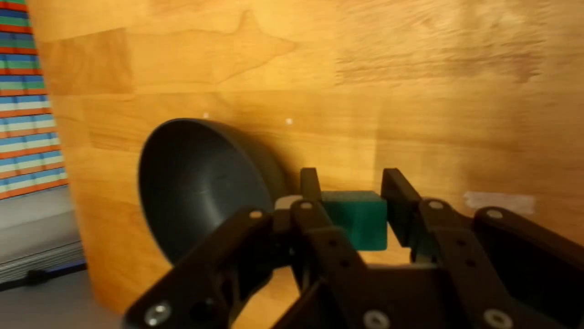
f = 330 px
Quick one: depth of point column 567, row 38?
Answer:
19.4 cm
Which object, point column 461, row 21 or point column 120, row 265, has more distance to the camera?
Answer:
point column 120, row 265
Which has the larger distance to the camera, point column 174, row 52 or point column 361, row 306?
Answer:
point column 174, row 52
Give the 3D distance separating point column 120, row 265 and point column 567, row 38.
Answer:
61.2 cm
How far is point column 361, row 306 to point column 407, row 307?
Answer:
1.7 cm
